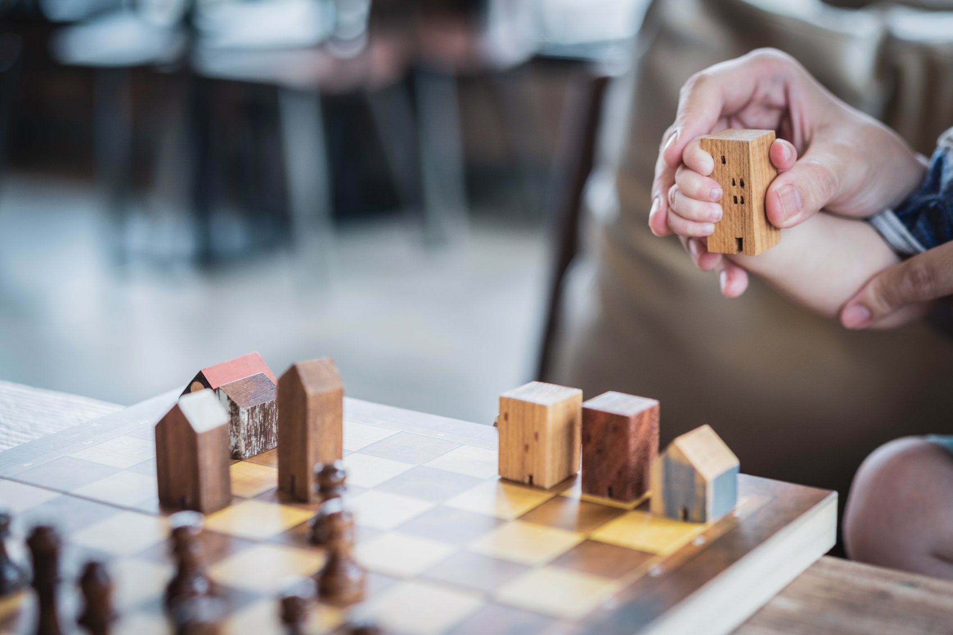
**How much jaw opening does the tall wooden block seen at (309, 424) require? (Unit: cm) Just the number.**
2.9

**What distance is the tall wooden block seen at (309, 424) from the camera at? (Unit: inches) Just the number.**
29.0

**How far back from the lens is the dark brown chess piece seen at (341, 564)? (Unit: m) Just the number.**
0.646

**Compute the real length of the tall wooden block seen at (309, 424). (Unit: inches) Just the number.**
2.6

